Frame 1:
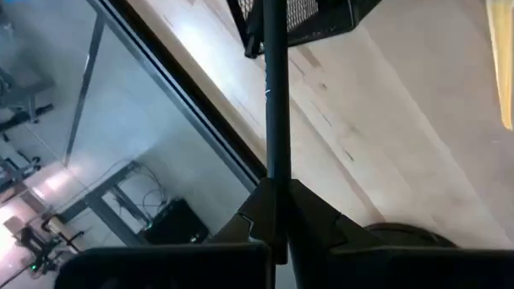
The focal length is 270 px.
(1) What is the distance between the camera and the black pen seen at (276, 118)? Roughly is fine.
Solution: around 0.1 m
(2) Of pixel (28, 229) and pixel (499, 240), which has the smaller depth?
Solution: pixel (499, 240)
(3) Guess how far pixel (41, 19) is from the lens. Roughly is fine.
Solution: around 2.3 m
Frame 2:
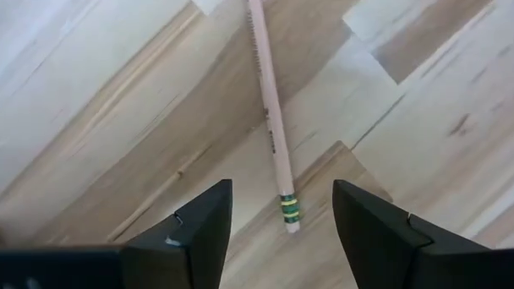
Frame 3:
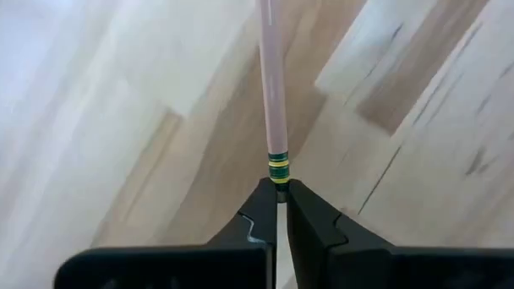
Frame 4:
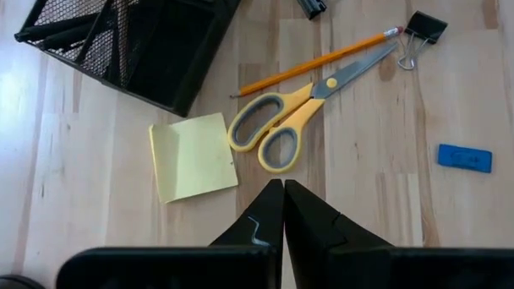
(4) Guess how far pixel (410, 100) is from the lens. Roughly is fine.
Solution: around 0.3 m
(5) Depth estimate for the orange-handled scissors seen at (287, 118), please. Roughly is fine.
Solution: around 0.3 m
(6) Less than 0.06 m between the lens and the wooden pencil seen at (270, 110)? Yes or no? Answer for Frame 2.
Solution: no
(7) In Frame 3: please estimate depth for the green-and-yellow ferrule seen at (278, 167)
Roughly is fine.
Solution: around 0.1 m
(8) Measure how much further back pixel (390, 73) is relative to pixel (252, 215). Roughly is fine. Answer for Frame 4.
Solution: around 0.2 m
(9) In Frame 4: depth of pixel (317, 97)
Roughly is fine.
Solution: around 0.3 m
